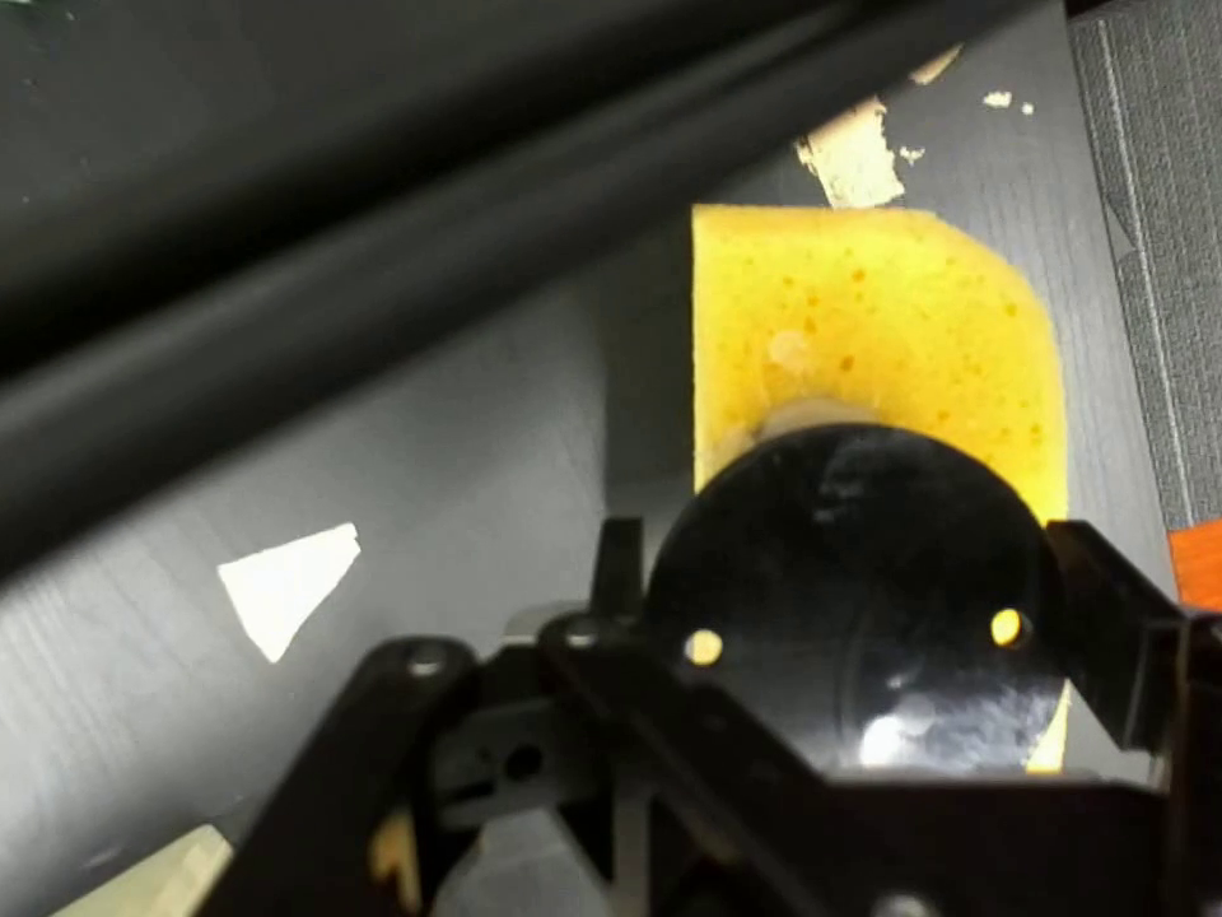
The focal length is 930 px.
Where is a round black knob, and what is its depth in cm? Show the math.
Location: (853, 623)
Endpoints: (715, 477), (1045, 725)
Size in pixels = √((1045 - 715)² + (725 - 477)²) = 413 px
Physical size ≈ 6.4 cm
Distance = focal length · physical size / size in pixels = 930 · 6.4 / 413 = 14.4 cm
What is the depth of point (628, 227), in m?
0.305
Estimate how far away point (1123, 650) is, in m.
0.133
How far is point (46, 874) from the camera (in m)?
0.347
